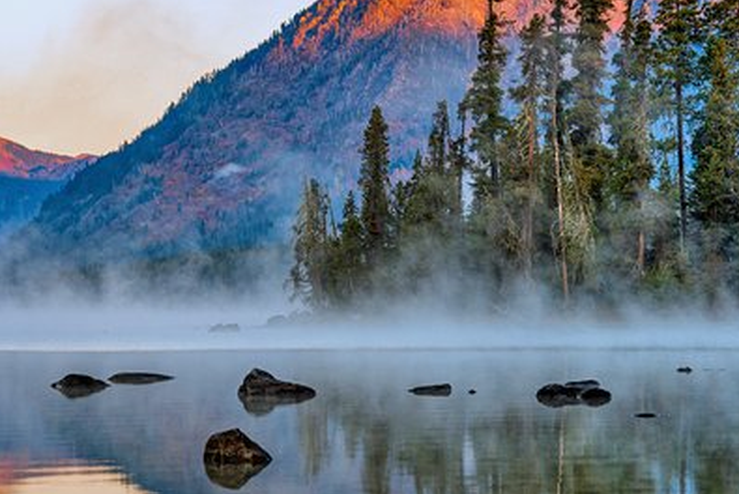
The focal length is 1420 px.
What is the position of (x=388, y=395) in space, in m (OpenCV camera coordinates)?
(0.50, 4.03, 38.46)

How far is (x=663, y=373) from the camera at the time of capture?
48137 mm

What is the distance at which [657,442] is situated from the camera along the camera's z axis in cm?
2416

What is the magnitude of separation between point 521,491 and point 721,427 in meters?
10.0

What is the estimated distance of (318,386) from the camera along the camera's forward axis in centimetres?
4467

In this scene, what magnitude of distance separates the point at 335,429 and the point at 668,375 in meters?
21.5

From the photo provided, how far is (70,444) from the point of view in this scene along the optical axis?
85.3 feet

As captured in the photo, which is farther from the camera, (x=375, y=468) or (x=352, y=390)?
(x=352, y=390)

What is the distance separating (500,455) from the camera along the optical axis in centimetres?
2258

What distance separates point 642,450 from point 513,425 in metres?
5.33

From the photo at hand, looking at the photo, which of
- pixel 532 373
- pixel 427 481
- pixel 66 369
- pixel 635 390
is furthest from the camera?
pixel 66 369

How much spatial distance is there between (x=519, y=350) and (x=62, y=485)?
54621 mm

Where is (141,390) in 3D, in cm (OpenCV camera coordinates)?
(-680, 428, 4283)

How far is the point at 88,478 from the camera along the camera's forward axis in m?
20.7

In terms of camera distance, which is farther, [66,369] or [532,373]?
[66,369]

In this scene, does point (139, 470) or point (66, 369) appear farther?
point (66, 369)

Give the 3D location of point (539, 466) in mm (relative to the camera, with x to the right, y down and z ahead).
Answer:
(2514, 3251, 20781)

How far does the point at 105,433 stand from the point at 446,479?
10.6 meters

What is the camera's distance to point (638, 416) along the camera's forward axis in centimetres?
2980

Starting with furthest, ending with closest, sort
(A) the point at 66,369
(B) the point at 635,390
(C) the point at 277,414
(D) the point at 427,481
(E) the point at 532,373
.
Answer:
1. (A) the point at 66,369
2. (E) the point at 532,373
3. (B) the point at 635,390
4. (C) the point at 277,414
5. (D) the point at 427,481

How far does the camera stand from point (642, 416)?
2971cm

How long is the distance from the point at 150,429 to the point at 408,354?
1706 inches

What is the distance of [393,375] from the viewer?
50.0 meters
